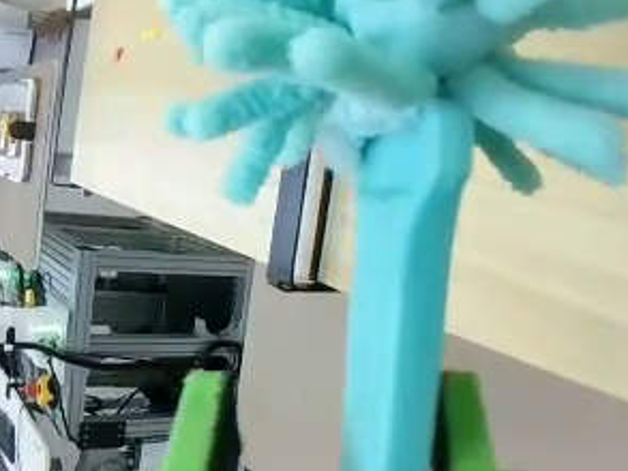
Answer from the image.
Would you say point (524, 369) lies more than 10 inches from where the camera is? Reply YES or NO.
YES.

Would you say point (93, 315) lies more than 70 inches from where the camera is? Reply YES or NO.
YES.

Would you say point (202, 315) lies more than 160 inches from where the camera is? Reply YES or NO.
NO.

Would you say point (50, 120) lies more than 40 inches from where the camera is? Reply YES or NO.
YES.

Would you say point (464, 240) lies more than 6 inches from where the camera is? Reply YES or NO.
YES.

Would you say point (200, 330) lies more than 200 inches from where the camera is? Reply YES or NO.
NO.

